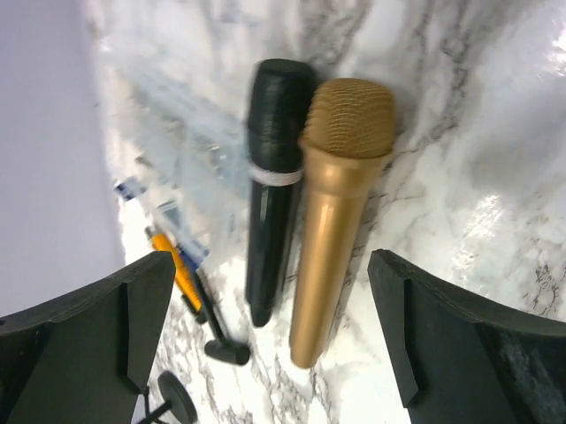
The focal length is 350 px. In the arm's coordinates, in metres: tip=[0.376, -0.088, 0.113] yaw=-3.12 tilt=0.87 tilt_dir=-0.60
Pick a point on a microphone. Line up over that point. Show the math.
Microphone: pixel (347, 141)
Where the gripper would land: (386, 198)
Offset right in the picture: about -0.002 m
Offset up in the picture: about 0.041 m
Picture right, in the arm's axes = (cos(yaw), sin(yaw)) = (cos(-3.12), sin(-3.12)) = (-1.000, -0.022)
Picture up, in the arm's axes = (-sin(yaw), cos(yaw)) = (0.022, -1.000)
Move = offset right * picture right + offset up * picture up = -0.002 * (-1.000, -0.022) + 0.041 * (0.022, -1.000) = (0.003, -0.041) m
Target = tip + move = (0.376, -0.088) + (0.003, -0.041) = (0.379, -0.129) m
Distance to move = sqrt(0.003^2 + (-0.041)^2) = 0.041 m
Already lined up (within 0.02 m)? 0.041 >= 0.02, so no
